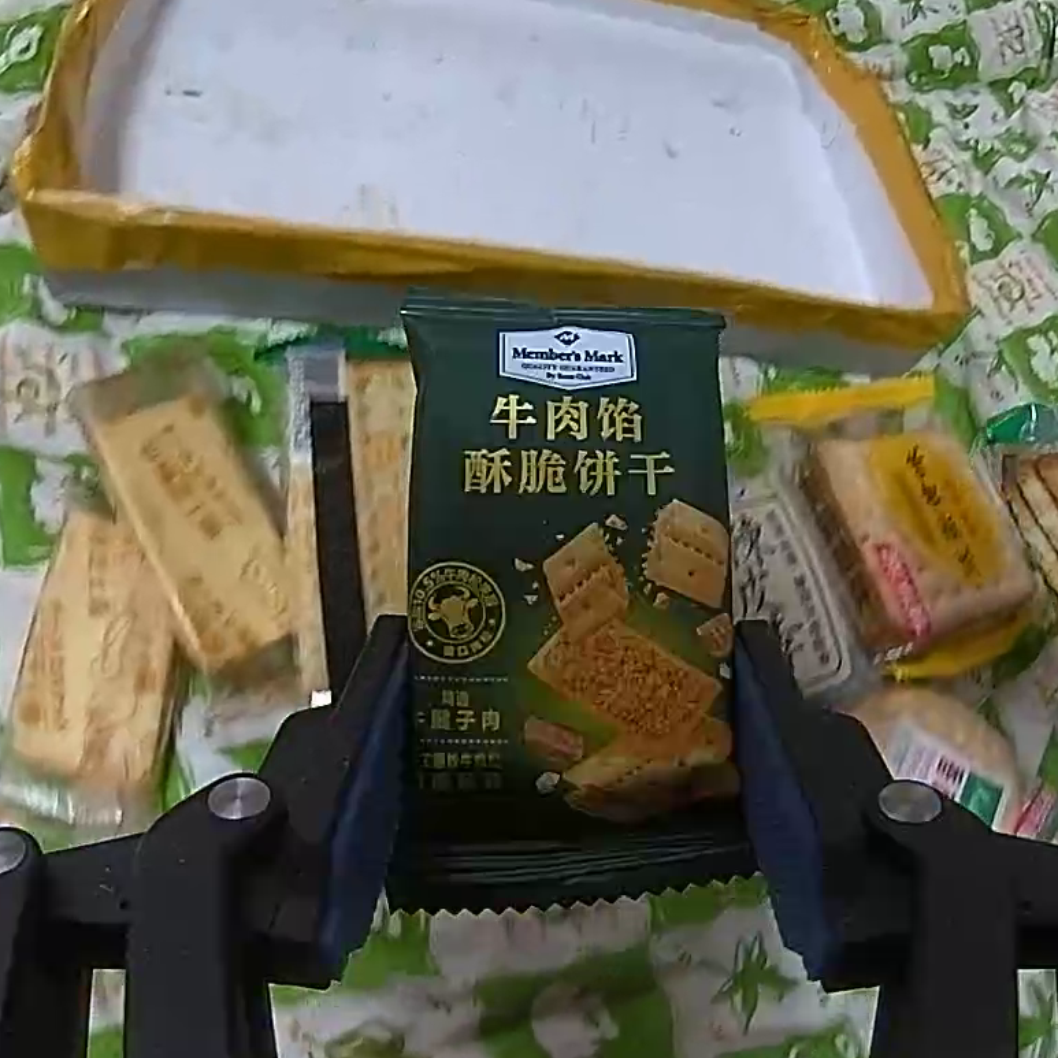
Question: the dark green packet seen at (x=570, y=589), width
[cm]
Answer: 4.4 cm.

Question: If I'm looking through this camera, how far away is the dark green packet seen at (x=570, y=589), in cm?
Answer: 11.2 cm.

